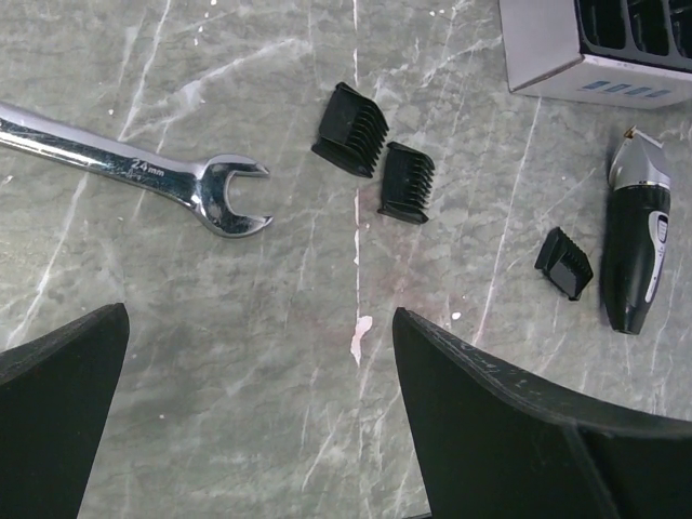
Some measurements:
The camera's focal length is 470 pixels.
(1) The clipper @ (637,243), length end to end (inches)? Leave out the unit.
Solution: 6.9
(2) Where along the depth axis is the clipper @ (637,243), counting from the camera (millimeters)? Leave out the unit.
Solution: 379
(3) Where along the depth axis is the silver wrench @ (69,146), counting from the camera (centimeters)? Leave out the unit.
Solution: 23.5
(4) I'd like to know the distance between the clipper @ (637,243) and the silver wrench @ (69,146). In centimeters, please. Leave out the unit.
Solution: 42.8
